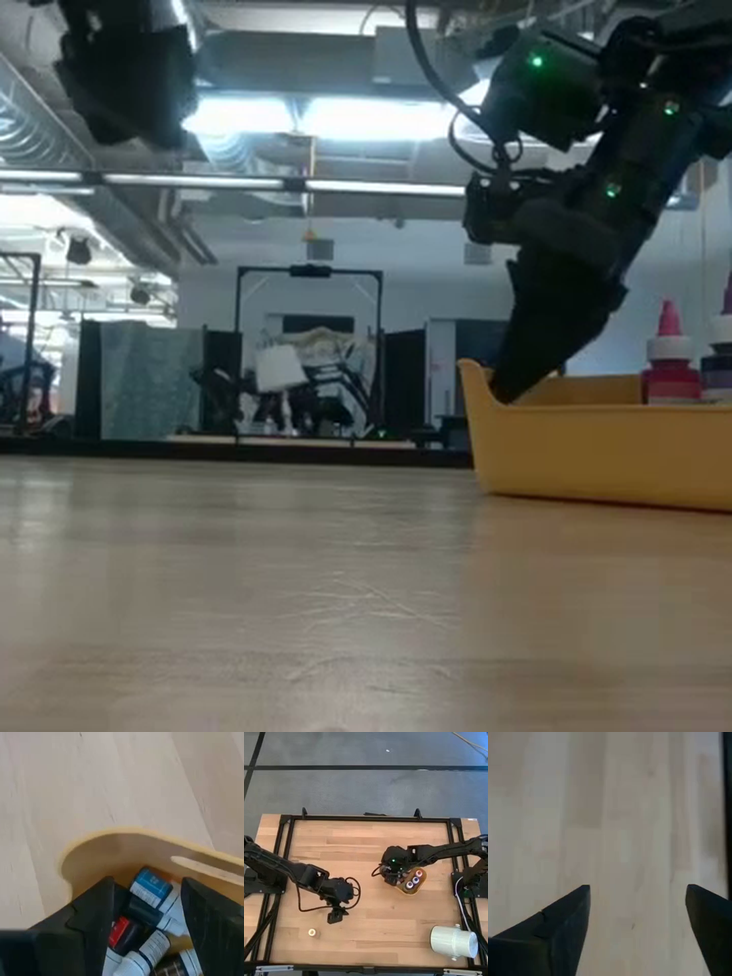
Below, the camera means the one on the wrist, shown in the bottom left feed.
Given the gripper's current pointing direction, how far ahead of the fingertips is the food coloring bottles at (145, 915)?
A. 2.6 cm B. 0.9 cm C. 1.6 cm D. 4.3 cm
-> A.
